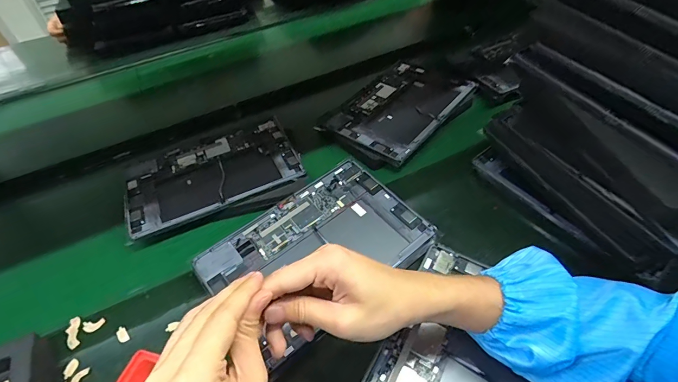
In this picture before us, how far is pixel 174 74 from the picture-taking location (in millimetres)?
1009

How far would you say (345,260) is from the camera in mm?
277

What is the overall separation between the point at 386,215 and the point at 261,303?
0.25 m

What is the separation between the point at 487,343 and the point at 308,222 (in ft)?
0.81

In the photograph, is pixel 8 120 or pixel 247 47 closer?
pixel 8 120

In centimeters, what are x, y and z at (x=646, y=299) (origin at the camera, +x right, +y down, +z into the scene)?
(25.9, 9.1, 30.6)

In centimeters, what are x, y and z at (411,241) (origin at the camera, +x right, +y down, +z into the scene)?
(9.0, 6.3, 44.9)

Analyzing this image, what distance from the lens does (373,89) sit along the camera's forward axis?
2.230 feet

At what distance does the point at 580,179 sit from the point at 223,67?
0.97 meters

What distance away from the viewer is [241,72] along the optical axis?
1124 mm

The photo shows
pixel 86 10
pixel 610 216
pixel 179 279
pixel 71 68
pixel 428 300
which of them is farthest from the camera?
pixel 71 68

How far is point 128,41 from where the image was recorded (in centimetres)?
89.3

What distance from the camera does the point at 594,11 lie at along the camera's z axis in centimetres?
35.3

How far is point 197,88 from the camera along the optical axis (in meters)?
1.07

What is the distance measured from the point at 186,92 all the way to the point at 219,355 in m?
1.01

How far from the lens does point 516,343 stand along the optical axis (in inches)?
11.87

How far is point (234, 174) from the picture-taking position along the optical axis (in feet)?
1.84

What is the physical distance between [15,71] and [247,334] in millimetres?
1179

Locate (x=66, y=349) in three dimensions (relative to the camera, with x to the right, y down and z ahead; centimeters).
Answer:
(-30.4, 17.7, 40.5)

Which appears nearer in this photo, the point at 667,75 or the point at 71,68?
the point at 667,75

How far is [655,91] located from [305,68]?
0.99 meters

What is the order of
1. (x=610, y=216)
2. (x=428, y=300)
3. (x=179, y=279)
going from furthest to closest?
1. (x=179, y=279)
2. (x=610, y=216)
3. (x=428, y=300)

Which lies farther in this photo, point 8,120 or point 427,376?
point 8,120
